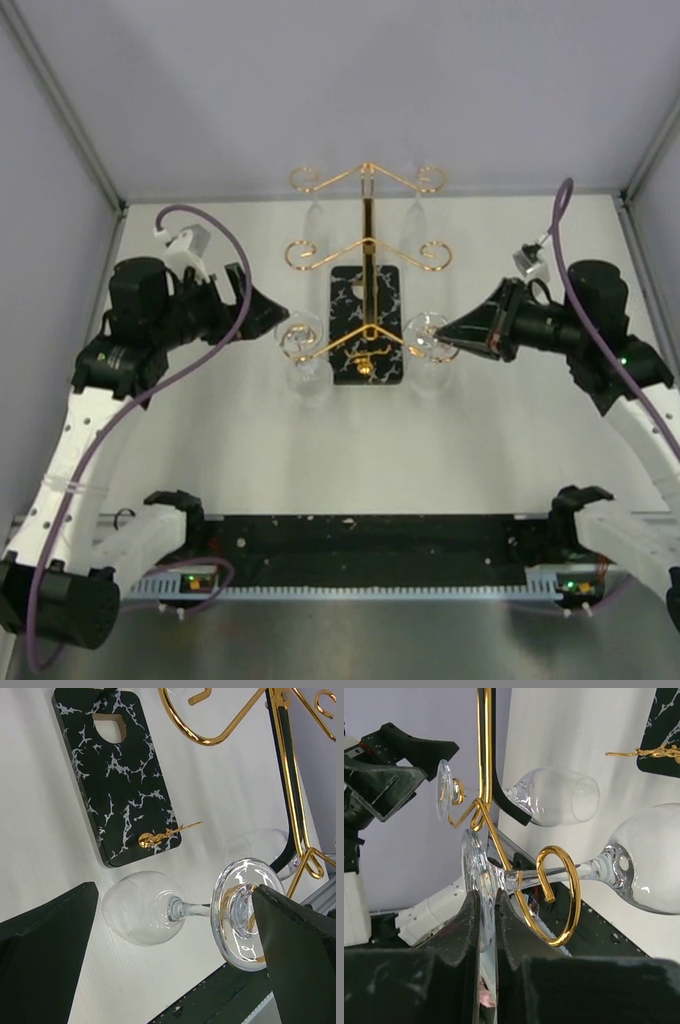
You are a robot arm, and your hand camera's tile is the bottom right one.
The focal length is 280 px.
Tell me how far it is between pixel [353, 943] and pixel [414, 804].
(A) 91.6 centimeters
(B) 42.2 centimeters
(B)
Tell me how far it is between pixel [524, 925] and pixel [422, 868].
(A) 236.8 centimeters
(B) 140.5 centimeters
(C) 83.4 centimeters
(C)
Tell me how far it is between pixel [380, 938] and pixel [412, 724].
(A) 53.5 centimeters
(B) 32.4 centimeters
(A)
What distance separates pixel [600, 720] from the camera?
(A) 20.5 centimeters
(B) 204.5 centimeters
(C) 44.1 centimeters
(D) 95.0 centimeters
(C)
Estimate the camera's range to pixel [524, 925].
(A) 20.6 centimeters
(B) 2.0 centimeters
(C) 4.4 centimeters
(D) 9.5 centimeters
(D)
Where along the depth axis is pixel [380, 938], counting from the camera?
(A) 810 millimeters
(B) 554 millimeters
(B)
